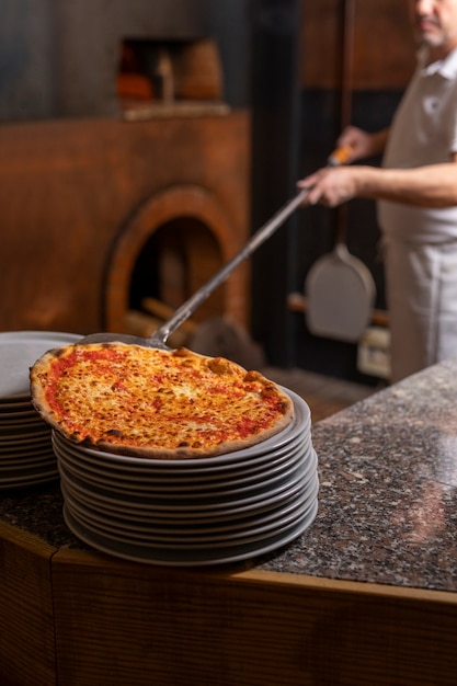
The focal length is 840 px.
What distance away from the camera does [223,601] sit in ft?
3.92

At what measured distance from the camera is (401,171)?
233 cm

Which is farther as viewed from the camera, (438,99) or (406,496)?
(438,99)

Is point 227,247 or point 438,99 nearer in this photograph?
point 438,99

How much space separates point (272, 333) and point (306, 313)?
0.82ft

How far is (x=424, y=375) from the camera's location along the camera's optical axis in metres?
2.04

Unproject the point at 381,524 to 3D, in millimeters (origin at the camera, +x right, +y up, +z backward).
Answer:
(242, -286, -1331)

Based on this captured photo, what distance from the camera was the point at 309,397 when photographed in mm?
4074

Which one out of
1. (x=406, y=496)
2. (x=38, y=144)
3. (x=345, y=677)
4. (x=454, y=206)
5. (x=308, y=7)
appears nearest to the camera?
(x=345, y=677)

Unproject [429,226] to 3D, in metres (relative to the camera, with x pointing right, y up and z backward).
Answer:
(0.65, 0.38, -2.75)

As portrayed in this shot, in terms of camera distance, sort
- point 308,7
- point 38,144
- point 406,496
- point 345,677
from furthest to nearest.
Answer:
point 308,7 → point 38,144 → point 406,496 → point 345,677

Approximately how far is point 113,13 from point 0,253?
110 centimetres

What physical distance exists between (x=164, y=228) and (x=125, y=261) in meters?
0.81

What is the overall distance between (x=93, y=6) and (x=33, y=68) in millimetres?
391

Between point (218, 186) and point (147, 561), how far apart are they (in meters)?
3.12

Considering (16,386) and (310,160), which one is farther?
(310,160)

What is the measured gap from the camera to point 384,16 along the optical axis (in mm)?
3746

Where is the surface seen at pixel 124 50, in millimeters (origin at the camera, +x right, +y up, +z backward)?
(-490, 1376, -3975)

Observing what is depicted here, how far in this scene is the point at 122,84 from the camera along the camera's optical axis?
3867mm

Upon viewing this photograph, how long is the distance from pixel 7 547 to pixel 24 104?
2345mm

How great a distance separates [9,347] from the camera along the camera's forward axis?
1.61 metres

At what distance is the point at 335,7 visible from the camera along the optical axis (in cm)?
386

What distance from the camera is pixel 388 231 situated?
2.88 metres
